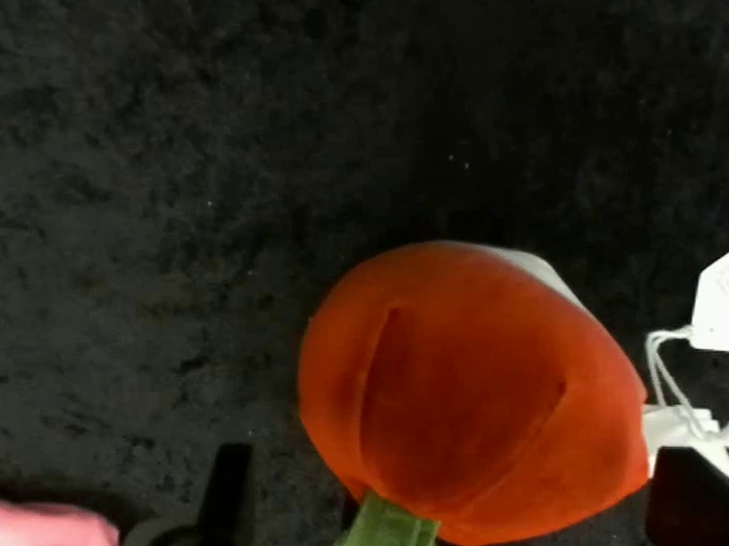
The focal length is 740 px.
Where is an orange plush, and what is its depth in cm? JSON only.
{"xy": [470, 390], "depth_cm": 15.6}
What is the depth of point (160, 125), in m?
0.20
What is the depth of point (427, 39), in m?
0.19
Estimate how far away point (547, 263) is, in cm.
20.8
